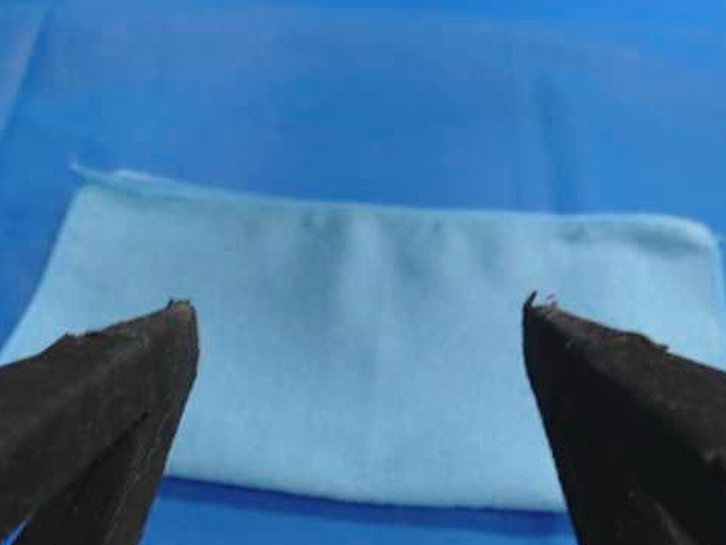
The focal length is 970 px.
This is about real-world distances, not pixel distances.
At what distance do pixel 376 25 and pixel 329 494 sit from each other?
28.0 centimetres

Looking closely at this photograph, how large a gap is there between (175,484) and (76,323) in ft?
0.28

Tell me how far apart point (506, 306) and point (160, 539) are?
16.5 centimetres

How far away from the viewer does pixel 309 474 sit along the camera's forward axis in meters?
0.35

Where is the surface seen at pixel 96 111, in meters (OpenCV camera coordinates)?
(-0.131, -0.079, 0.476)

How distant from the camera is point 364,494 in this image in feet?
1.14

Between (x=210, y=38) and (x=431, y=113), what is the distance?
127 mm

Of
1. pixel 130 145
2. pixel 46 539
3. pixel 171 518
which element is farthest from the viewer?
pixel 130 145

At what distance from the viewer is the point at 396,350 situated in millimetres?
386

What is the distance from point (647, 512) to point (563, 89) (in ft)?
1.35

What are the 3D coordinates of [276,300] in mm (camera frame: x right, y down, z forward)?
(-36, 12, 404)

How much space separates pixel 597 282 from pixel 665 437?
1.070 ft

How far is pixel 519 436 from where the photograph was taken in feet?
1.18

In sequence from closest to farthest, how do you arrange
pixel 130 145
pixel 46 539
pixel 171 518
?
pixel 46 539 → pixel 171 518 → pixel 130 145

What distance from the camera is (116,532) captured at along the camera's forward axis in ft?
0.40

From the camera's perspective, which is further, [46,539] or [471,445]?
[471,445]

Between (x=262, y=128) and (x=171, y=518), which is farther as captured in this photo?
(x=262, y=128)

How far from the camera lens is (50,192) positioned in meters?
0.44

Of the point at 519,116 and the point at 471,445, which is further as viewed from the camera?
the point at 519,116

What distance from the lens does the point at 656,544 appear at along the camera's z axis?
0.371 feet

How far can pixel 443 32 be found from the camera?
0.53m

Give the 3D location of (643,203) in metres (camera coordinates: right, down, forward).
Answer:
(0.130, -0.032, 0.451)

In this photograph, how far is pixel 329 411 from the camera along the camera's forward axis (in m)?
0.37
